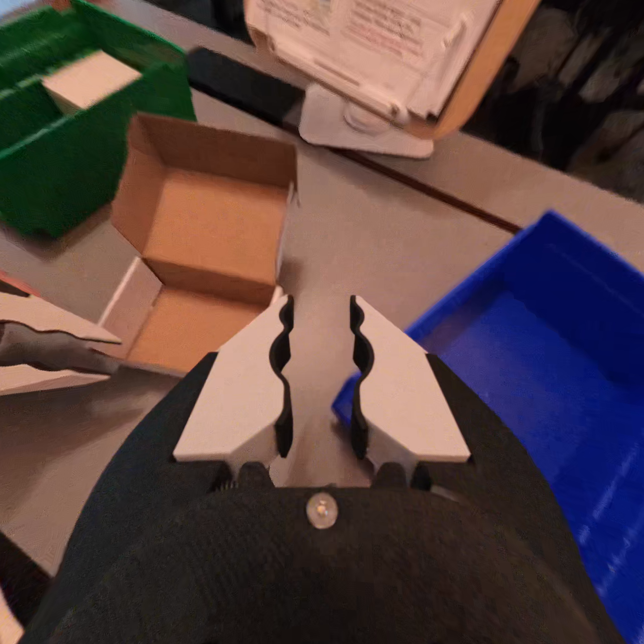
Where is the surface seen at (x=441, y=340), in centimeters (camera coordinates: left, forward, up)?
(-14.2, 32.2, -2.2)

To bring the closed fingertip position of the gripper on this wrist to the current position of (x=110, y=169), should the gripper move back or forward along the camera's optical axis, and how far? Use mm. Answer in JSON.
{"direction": "forward", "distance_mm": 200}

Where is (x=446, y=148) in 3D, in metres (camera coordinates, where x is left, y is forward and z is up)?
(-0.210, 0.457, 0.293)

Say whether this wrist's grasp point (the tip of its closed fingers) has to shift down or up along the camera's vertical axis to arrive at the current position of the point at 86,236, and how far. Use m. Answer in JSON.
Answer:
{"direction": "up", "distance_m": 0.096}

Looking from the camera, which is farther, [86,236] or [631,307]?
[86,236]

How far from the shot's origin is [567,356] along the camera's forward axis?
322 mm

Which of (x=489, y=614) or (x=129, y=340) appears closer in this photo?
(x=489, y=614)

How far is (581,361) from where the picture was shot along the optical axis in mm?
321

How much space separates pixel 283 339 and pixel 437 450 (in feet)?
0.206

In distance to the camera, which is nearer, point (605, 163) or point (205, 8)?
point (605, 163)

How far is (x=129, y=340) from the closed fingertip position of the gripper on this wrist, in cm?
25.3

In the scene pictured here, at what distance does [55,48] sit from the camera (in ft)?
1.274

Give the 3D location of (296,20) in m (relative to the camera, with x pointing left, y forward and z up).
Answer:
(0.032, 0.336, 0.375)

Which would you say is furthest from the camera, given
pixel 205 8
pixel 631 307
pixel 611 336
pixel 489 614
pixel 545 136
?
pixel 205 8

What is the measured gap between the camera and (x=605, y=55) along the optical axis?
1181mm

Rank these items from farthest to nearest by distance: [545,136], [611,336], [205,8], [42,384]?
[205,8]
[545,136]
[611,336]
[42,384]

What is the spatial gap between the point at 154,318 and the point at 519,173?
58.7 centimetres

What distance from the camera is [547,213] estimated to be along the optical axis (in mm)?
276

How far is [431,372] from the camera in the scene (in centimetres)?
8.5

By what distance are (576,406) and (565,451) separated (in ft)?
0.176

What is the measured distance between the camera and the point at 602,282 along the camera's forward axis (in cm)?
27.5

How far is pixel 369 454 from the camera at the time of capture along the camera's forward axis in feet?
0.245

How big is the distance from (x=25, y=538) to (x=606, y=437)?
1.769ft

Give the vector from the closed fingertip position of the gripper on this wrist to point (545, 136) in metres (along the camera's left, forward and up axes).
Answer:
(-1.243, 1.348, 1.015)

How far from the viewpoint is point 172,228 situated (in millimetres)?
284

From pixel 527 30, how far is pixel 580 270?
3.140 meters

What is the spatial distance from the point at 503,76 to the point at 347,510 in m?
2.755
